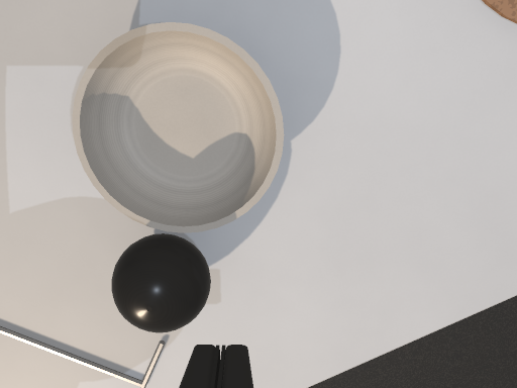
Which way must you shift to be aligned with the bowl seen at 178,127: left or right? Left.
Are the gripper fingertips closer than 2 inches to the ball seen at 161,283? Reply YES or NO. NO
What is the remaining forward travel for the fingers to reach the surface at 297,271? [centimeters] I'd say 9.7 centimeters.
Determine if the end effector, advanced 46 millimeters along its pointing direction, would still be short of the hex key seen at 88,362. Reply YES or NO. YES
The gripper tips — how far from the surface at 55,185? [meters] My estimate: 0.134 meters.
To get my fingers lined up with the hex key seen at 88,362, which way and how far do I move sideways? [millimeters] Just about 80 millimeters left.
